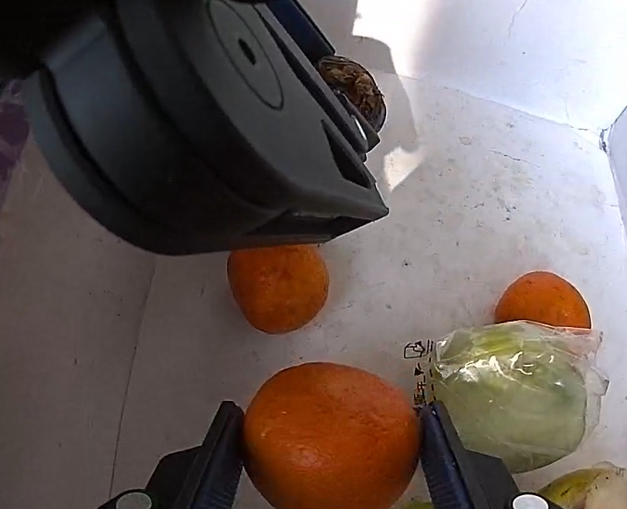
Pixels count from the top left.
### Which one is closer to the lens, the spot at pixel column 228, row 483 or the spot at pixel column 437, row 52, in this image?
the spot at pixel column 228, row 483

### The spot at pixel column 465, row 24 closer than 10 cm to the lens? Answer yes or no.
no

### does the spot at pixel column 159, row 38 exceed 7 cm in distance from the camera
Answer yes or no.
no

